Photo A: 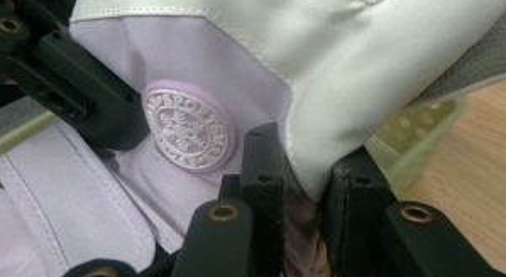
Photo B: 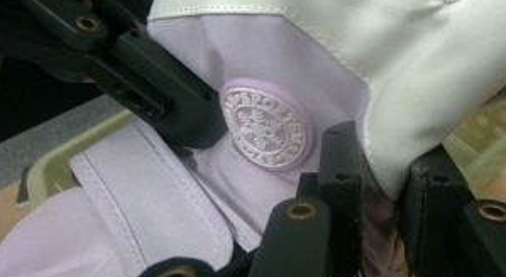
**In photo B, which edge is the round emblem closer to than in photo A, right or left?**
Right.

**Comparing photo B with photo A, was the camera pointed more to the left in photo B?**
Yes.

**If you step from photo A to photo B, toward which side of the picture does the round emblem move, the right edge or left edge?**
Right edge.

